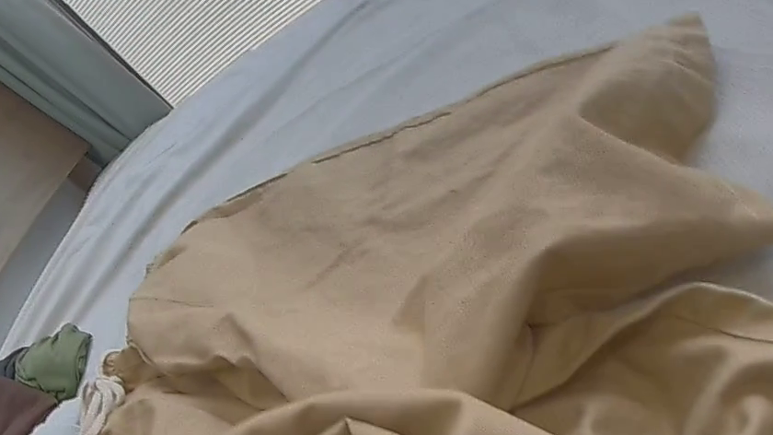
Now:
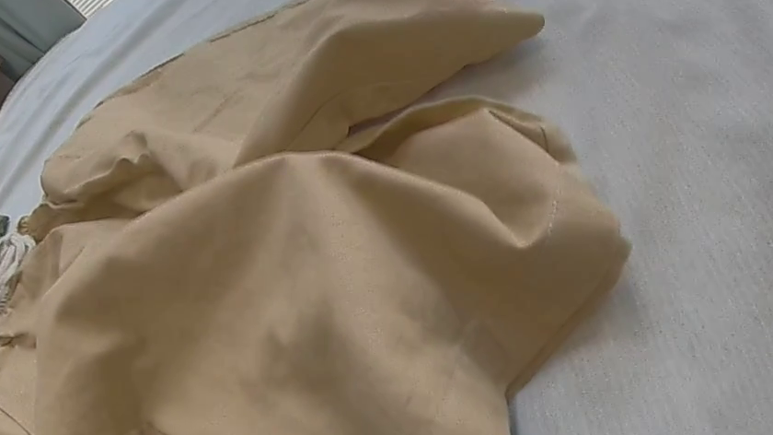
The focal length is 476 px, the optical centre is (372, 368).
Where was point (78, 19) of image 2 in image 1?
[165, 108]
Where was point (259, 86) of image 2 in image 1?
[389, 243]
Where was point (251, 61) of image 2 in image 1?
[373, 201]
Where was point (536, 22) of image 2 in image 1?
out of view
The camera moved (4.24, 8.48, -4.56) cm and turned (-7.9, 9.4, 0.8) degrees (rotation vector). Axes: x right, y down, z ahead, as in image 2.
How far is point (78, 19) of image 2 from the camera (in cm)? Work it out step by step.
Match in image 1: (165, 108)
Lens distortion: too large to triangulate
Estimated depth ≈ 95.9 cm
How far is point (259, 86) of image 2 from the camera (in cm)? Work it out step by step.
Match in image 1: (389, 243)
Lens distortion: too large to triangulate
Estimated depth ≈ 28.1 cm
